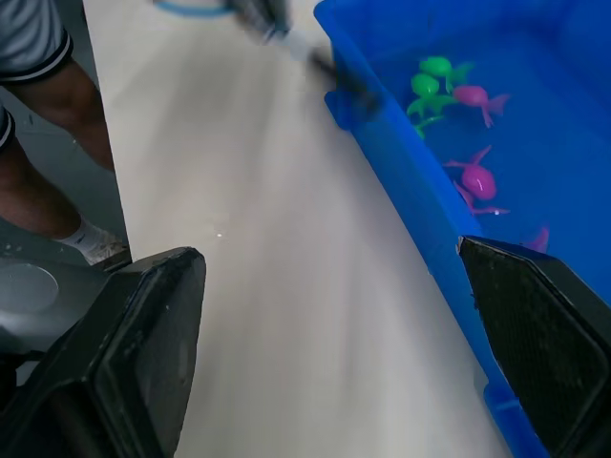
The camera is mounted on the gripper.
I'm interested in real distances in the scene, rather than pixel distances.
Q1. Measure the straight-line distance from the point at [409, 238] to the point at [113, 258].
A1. 914 mm

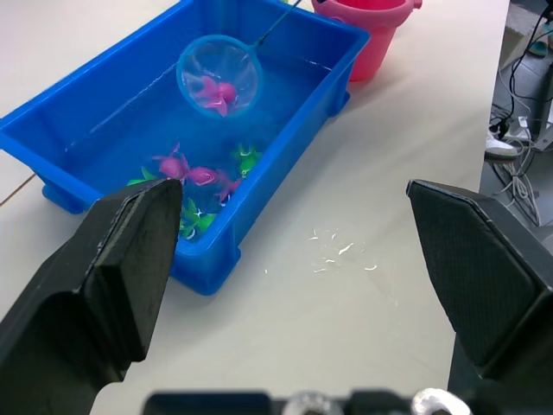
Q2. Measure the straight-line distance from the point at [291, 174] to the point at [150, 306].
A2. 273 mm

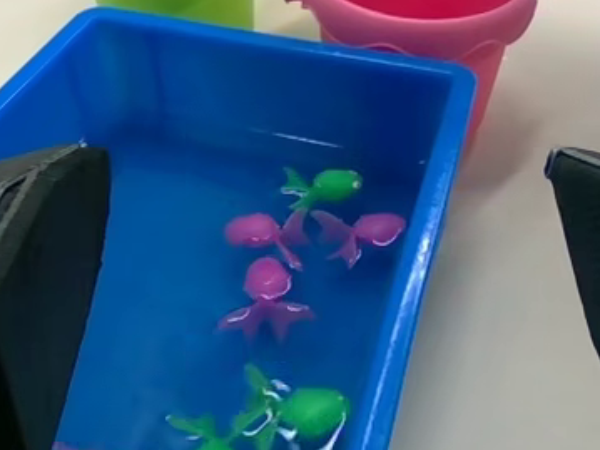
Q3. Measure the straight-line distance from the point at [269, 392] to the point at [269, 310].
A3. 39 mm

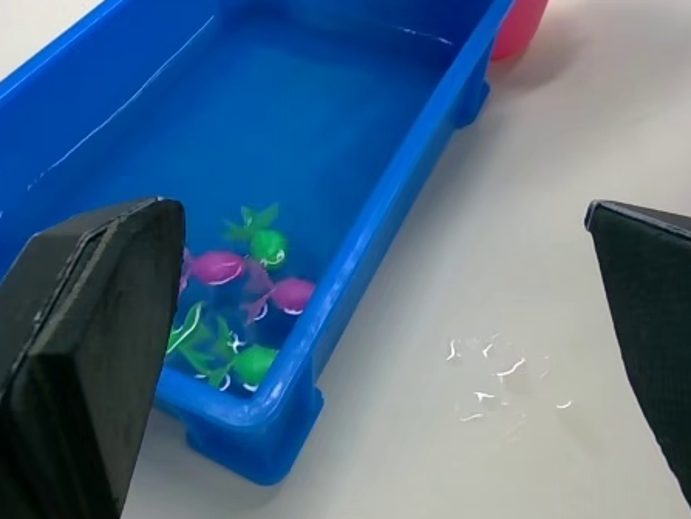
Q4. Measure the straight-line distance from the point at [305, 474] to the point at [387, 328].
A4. 80 mm

